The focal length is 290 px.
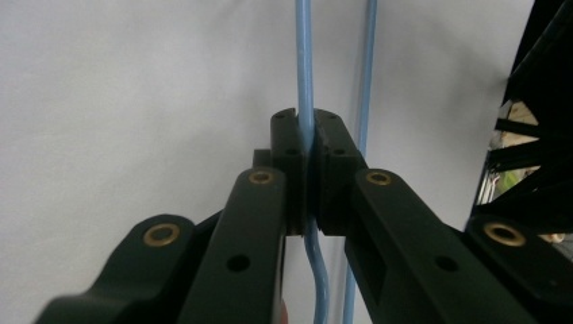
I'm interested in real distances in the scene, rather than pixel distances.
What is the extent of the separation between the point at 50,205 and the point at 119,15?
0.073 meters

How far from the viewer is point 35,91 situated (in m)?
0.094

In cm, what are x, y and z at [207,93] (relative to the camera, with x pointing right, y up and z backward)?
(-3.2, 2.8, -11.9)

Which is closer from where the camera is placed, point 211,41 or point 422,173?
point 211,41

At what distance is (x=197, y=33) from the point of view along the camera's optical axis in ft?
0.404

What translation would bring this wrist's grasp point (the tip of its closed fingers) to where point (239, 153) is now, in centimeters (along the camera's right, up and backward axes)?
(-2.4, -0.1, -1.3)

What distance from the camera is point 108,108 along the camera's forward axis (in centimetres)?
10.2

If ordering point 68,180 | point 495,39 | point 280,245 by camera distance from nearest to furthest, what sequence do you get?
point 280,245
point 68,180
point 495,39

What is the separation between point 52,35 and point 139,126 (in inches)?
1.60

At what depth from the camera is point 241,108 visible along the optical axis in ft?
0.410

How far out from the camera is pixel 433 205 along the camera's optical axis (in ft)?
0.548

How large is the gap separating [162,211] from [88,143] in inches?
1.30

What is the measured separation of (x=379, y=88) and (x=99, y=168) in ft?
0.465

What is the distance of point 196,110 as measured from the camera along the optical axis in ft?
0.381

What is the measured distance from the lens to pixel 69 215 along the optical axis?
91 millimetres

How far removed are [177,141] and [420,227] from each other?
0.286 feet

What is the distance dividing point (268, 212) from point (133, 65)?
8.3 centimetres

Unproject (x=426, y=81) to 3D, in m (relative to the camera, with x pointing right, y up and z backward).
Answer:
(0.090, 0.052, -0.188)

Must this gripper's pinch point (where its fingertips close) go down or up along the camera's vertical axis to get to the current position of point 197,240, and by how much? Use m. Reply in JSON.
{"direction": "down", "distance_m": 0.022}

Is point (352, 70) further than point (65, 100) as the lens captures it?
Yes

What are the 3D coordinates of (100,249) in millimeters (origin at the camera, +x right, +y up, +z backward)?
(-59, -28, -92)

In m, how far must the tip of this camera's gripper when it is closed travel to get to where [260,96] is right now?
0.037

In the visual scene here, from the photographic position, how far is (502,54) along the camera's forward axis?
239mm

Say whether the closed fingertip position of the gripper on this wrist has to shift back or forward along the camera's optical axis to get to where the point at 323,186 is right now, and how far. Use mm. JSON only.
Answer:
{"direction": "back", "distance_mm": 20}

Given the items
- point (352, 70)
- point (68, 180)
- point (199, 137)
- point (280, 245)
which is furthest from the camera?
point (352, 70)

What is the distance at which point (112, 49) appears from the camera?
0.107m

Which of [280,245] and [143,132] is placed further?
[143,132]
